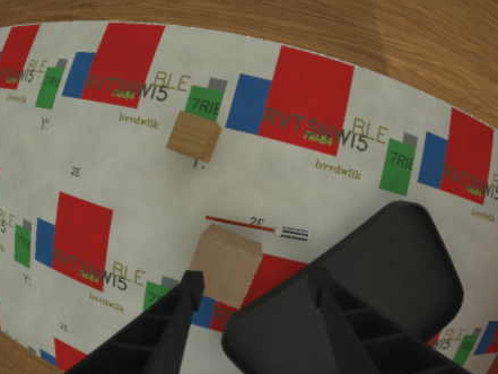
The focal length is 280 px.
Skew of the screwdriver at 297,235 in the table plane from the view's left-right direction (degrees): 11°
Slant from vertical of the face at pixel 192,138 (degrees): 90°
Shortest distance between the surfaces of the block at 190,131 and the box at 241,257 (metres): 0.074 m
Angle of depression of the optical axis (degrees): 87°
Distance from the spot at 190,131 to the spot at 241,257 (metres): 0.145 m
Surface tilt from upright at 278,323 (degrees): 90°
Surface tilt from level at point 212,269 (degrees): 0°
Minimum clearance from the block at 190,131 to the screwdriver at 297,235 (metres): 0.064 m
